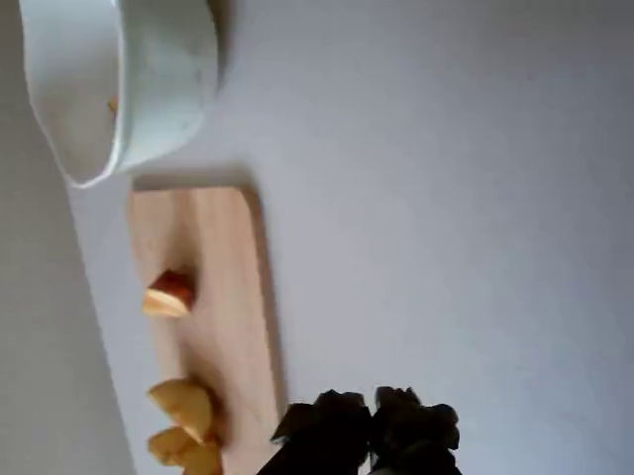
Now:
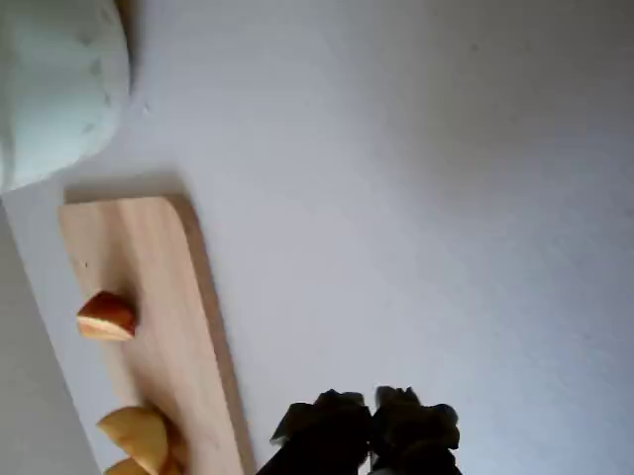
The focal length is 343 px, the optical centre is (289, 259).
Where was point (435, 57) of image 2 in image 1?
[492, 73]
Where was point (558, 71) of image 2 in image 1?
out of view
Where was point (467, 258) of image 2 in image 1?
[511, 249]
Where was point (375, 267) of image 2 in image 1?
[424, 255]
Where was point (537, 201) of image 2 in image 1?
[577, 199]
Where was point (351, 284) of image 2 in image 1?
[399, 270]
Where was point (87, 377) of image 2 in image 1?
[134, 354]
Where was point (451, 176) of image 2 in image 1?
[501, 175]
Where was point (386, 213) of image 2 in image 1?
[438, 207]
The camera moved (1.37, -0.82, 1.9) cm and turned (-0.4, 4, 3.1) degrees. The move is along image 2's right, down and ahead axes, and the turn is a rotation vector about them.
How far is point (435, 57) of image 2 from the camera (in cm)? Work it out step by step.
Same point in image 1: (492, 73)
Lens distortion: small
With the camera's turn undone = (492, 73) rotated by (0.4, -4, -3.1) degrees = (452, 67)
Disparity in x = 452 − 435 = 17 px
Pixels from centre = 452 − 289 = 163 px
Depth = (focal length × move right − pixels from centre × move ahead) ÷ disparity = (343 × 1.37 − 163 × 1.9) ÷ 17 = (469.91 − 309.7) ÷ 17 = 160.21 ÷ 17 = 9.4 cm
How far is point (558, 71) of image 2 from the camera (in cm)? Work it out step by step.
Same point in image 1: out of view, so can't triangulate
Depth ≈ 7.9 cm
